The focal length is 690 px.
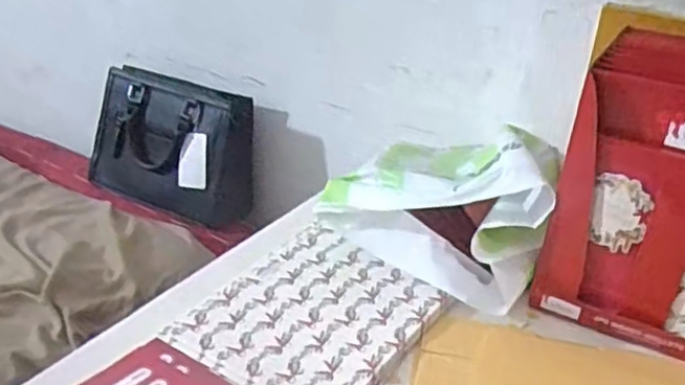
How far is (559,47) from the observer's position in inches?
32.97

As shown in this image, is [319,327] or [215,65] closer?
[319,327]

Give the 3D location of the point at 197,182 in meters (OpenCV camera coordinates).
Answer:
(-0.225, -0.015, 1.071)

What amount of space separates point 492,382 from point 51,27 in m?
1.26

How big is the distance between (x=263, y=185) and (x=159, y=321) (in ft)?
1.76

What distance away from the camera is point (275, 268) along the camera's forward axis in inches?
27.57

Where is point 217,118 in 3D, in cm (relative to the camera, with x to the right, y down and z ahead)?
(-19.1, -11.2, 105.2)

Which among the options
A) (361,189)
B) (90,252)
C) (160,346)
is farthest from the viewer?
(90,252)

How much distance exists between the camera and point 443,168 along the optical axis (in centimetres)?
80.2

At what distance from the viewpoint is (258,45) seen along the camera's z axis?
1090 millimetres

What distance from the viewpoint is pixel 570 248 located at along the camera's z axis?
0.64 meters

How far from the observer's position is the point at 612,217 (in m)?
0.61

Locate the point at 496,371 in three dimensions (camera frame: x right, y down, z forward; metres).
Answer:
(0.132, 0.154, 0.591)

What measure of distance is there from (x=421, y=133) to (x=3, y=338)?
572 mm

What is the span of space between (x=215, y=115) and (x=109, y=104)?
0.677 ft

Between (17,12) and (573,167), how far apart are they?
129.1cm

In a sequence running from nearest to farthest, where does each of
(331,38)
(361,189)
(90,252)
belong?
(361,189) < (90,252) < (331,38)

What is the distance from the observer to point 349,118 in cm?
103.1

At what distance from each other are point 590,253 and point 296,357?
0.936ft

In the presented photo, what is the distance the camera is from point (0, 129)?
1359mm

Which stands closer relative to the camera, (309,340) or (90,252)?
(309,340)

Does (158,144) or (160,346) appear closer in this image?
(160,346)

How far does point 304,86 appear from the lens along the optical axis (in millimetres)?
1076
